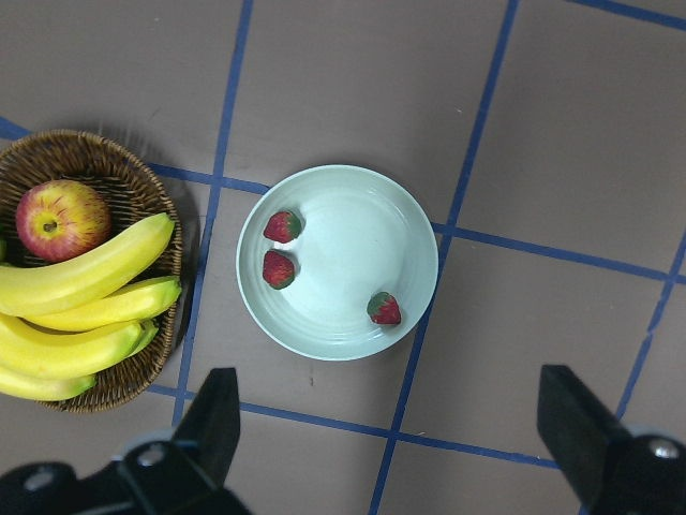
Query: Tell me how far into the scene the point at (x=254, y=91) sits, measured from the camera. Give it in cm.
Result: Depth: 48.1cm.
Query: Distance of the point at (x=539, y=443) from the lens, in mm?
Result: It's about 563mm away.
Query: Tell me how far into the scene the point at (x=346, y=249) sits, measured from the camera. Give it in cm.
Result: Depth: 50.9cm.
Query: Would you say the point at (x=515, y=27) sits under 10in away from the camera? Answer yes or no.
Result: No.
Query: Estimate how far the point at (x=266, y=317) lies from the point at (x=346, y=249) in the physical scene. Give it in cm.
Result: Estimated: 10.7cm.
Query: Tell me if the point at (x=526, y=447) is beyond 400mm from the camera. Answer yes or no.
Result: Yes.
